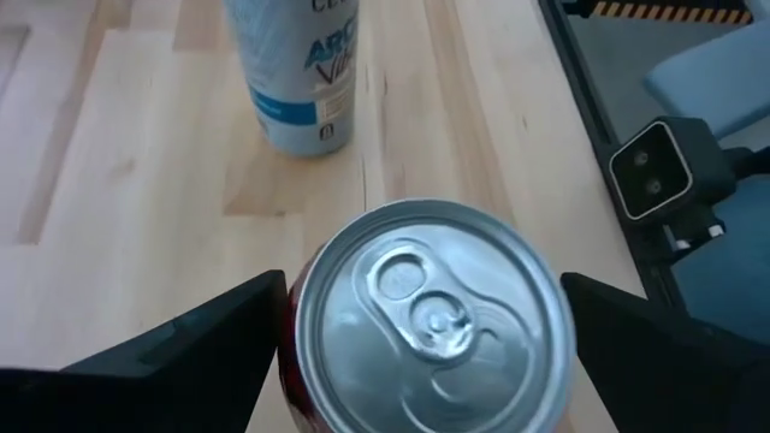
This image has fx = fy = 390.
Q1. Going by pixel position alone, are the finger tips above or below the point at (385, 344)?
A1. Above.

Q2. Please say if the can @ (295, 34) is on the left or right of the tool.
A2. Left.

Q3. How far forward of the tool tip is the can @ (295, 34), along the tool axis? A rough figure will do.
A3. 7 cm.

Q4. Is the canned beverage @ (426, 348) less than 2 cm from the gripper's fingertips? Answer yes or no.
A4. No.

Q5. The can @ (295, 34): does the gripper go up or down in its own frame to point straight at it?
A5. Up.

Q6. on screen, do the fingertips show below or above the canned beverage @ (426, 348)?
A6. Above.

